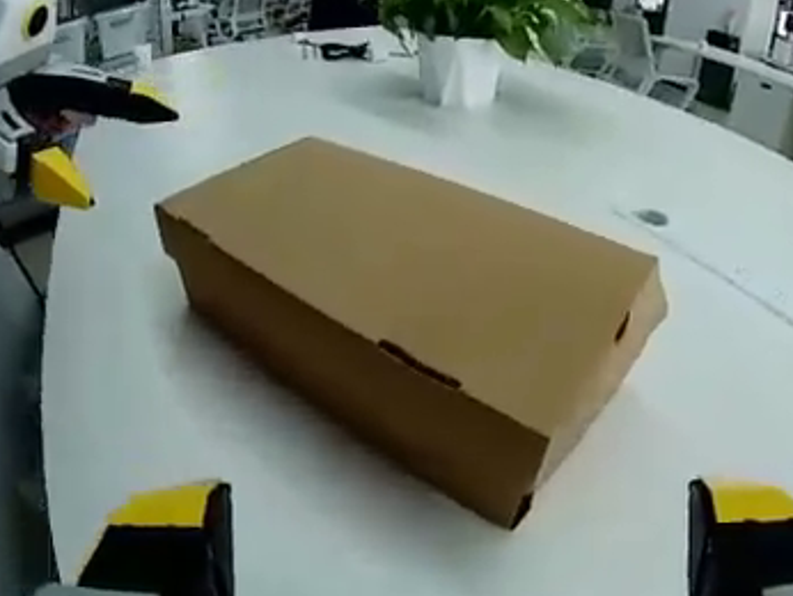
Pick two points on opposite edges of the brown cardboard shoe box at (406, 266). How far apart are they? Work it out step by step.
Physical size ≈ 16.1 cm
Edges: (318, 402), (460, 186)
Size in the image = sqrt((460 - 318)^2 + (402 - 186)^2) = 258 px
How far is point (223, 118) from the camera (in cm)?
73.6
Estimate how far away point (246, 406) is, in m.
0.272
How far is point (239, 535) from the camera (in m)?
0.203
